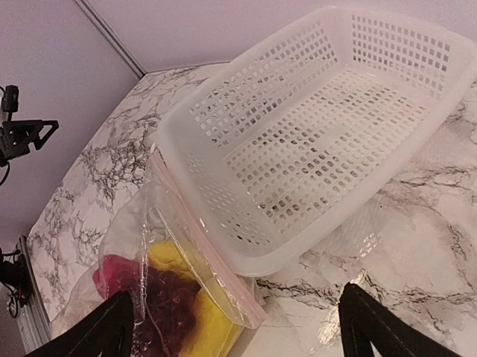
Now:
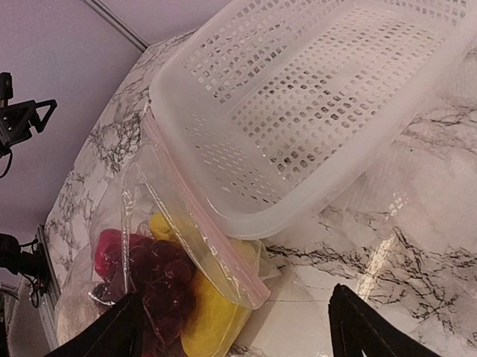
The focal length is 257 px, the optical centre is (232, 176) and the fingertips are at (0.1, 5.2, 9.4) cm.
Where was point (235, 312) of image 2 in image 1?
[229, 333]
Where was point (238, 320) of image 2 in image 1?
[231, 340]
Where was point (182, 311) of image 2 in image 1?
[184, 331]
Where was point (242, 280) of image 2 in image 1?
[244, 306]
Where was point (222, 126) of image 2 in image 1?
[218, 169]
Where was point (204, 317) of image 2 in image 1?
[202, 336]
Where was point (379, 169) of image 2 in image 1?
[353, 221]
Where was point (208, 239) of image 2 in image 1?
[218, 274]
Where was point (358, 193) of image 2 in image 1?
[334, 240]
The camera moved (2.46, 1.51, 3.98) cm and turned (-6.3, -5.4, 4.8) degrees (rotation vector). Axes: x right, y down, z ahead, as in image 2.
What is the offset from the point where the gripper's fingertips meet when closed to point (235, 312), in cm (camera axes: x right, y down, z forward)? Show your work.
Same point in image 1: (229, 333)
Lens distortion: large, but it has little effect on this depth
With the camera's turn undone = (229, 333) rotated by (6.3, 5.4, -4.8) degrees = (264, 296)
Disparity in x = 264 - 235 = 29 px
Pixels from centre = 264 - 232 = 32 px
Depth = (focal length * move right - pixels from centre * move ahead) / disparity = (257 * 2.46 - 32 * 3.98) / 29 = (632.22 - 127.36) / 29 = 504.86 / 29 = 17.4 cm
Right of the camera: about 0.3 cm
Down from the camera: about 10.2 cm
From the fingertips = (right, down, depth) - fingertips = (0.3, 10.2, 17.4) - (0.1, 5.2, 9.4) = (0.2, 5.0, 8.0) cm
Between the fingers? no
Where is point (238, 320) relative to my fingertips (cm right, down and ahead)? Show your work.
Same point in image 1: (231, 340)
Lens distortion: large, but it has little effect on this depth
With the camera's turn undone = (231, 340) rotated by (6.3, 5.4, -4.8) degrees = (266, 302)
Disparity in x = 266 - 238 = 28 px
Pixels from centre = 266 - 232 = 34 px
Depth = (focal length * move right - pixels from centre * move ahead) / disparity = (257 * 2.46 - 34 * 3.98) / 28 = (632.22 - 135.32) / 28 = 496.9 / 28 = 17.7 cm
Right of the camera: about 0.5 cm
Down from the camera: about 11.0 cm
From the fingertips = (right, down, depth) - fingertips = (0.5, 11.0, 17.7) - (0.1, 5.2, 9.4) = (0.4, 5.8, 8.3) cm
Between the fingers? no
